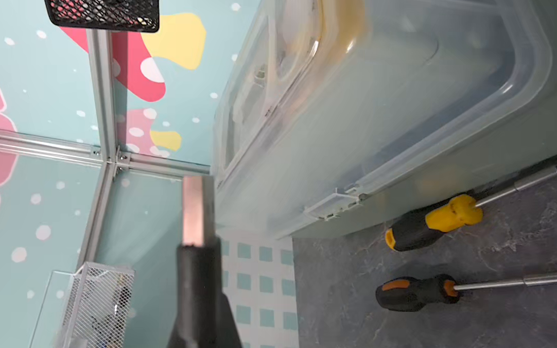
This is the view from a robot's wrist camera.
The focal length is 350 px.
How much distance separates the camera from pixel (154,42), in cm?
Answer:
~48.9 cm.
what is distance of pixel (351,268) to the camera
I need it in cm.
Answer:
~56.4 cm.
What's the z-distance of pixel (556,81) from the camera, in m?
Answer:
~0.222 m.
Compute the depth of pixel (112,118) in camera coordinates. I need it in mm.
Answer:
~597 mm.
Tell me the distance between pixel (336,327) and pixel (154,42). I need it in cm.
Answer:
~49.4 cm.
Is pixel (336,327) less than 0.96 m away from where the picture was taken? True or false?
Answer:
True.
